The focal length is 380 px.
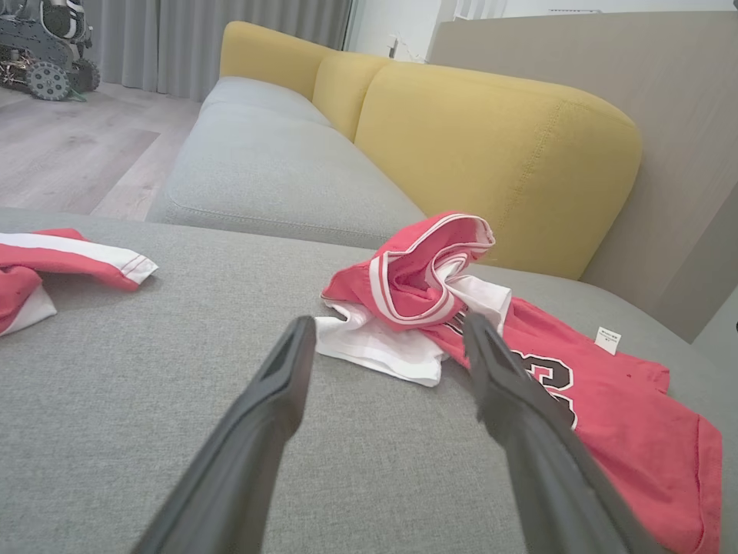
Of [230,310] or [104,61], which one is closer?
[230,310]

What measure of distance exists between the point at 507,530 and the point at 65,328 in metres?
0.33

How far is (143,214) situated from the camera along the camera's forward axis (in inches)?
49.22

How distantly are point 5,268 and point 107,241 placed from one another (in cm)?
11.7

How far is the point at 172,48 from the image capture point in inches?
119.60

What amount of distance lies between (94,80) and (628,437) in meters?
3.36

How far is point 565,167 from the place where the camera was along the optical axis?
689 mm

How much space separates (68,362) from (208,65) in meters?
3.59

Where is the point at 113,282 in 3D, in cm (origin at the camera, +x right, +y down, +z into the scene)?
(-20.3, 0.5, 30.4)

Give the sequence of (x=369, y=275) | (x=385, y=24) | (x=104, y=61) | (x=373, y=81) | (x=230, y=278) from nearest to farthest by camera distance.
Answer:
1. (x=369, y=275)
2. (x=230, y=278)
3. (x=373, y=81)
4. (x=385, y=24)
5. (x=104, y=61)

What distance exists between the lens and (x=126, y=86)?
3.07 meters

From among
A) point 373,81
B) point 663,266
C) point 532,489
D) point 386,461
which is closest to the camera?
point 532,489

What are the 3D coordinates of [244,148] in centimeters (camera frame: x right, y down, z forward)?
(-28.0, -28.9, 87.3)

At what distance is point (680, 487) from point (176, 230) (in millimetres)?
543

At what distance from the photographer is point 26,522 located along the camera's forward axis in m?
0.17

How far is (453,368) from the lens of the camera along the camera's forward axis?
330mm

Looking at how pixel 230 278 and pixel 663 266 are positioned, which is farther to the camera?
pixel 663 266

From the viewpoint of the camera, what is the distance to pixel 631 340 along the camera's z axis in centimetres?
49.3

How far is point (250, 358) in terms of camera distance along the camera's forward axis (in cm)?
28.2

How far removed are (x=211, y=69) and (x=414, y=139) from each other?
2.84 m

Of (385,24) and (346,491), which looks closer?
(346,491)

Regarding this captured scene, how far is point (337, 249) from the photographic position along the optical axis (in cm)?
51.0

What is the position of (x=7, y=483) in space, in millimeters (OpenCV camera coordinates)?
(-177, 101, 177)
